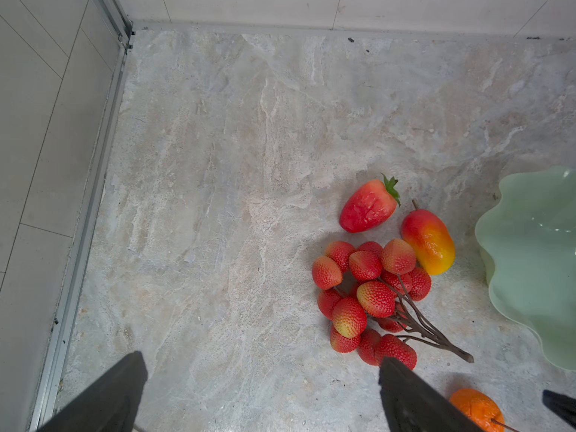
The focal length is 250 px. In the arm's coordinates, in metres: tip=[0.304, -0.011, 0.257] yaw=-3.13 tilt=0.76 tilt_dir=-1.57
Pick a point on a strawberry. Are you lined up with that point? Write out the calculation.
Strawberry: at (372, 203)
Where the gripper would land if it went straight down: (266, 309)
Error right in the image ~ 0.139 m
Error up in the image ~ 0.123 m
Image right, in the arm's axes = (cos(yaw), sin(yaw)) = (cos(-3.13), sin(-3.13)) = (-1.000, -0.012)
Image up, in the arm's axes = (-sin(yaw), cos(yaw)) = (0.012, -1.000)
Move = error right * image right + error up * image up = 0.139 * (-1.000, -0.012) + 0.123 * (0.012, -1.000) = (-0.138, -0.125) m
Goal = tip + move = (0.304, -0.011) + (-0.138, -0.125) = (0.166, -0.136) m
Length of the move = sqrt((-0.138)**2 + (-0.125)**2) = 0.186 m
Lined up (within 0.02 m)? 0.186 >= 0.02, so no
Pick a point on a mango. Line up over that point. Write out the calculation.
Mango: at (424, 231)
Where the gripper would land if it went straight down: (266, 309)
Error right in the image ~ 0.201 m
Error up in the image ~ 0.088 m
Image right, in the arm's axes = (cos(yaw), sin(yaw)) = (cos(-3.13), sin(-3.13)) = (-1.000, -0.012)
Image up, in the arm's axes = (-sin(yaw), cos(yaw)) = (0.012, -1.000)
Move = error right * image right + error up * image up = 0.201 * (-1.000, -0.012) + 0.088 * (0.012, -1.000) = (-0.200, -0.090) m
Goal = tip + move = (0.304, -0.011) + (-0.200, -0.090) = (0.104, -0.101) m
Length of the move = sqrt((-0.200)**2 + (-0.090)**2) = 0.219 m
Lined up to begin with (within 0.02 m)? 0.219 >= 0.02, so no
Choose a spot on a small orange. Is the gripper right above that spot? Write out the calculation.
Small orange: at (476, 406)
Where the gripper would land if it went straight down: (266, 309)
Error right in the image ~ 0.237 m
Error up in the image ~ -0.096 m
Image right, in the arm's axes = (cos(yaw), sin(yaw)) = (cos(-3.13), sin(-3.13)) = (-1.000, -0.012)
Image up, in the arm's axes = (-sin(yaw), cos(yaw)) = (0.012, -1.000)
Move = error right * image right + error up * image up = 0.237 * (-1.000, -0.012) + (-0.096) * (0.012, -1.000) = (-0.238, 0.093) m
Goal = tip + move = (0.304, -0.011) + (-0.238, 0.093) = (0.066, 0.082) m
Length of the move = sqrt((-0.238)**2 + 0.093**2) = 0.256 m
Lined up (within 0.02 m)? 0.256 >= 0.02, so no
